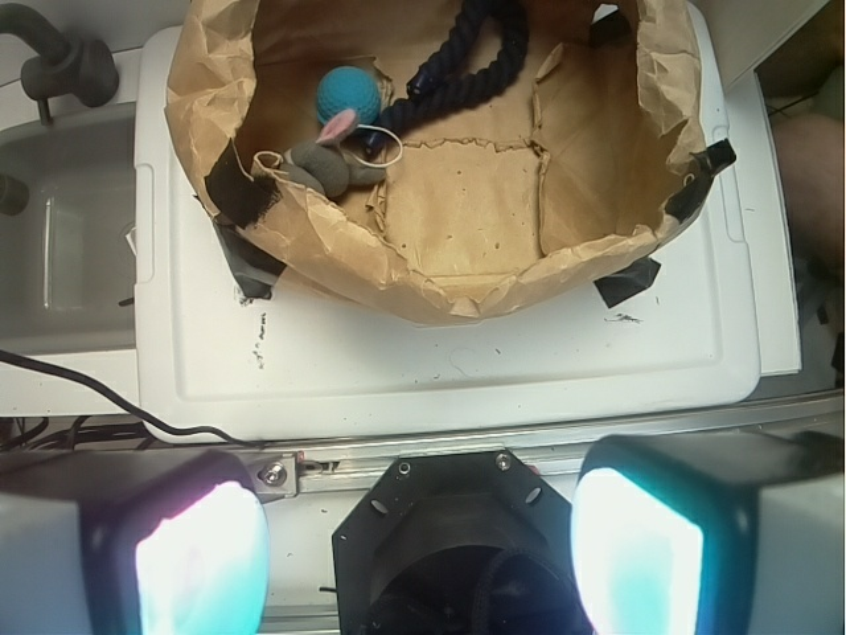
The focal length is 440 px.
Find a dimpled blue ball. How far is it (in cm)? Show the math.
Position in the image: (345, 86)
Edge pixels: (317, 95), (378, 95)
Apparent size = 378 - 317 = 61 px
Actual size ≈ 3.6 cm
Distance from the camera = focal length * actual size / apparent size = 440 * 3.6 / 61 = 26.0 cm
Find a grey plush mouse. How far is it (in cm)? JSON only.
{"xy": [315, 164], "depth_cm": 25.1}
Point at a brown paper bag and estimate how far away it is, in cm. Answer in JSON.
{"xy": [524, 197], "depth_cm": 28.6}
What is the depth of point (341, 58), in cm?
28.9
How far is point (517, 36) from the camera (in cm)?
27.3
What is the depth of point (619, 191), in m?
0.276
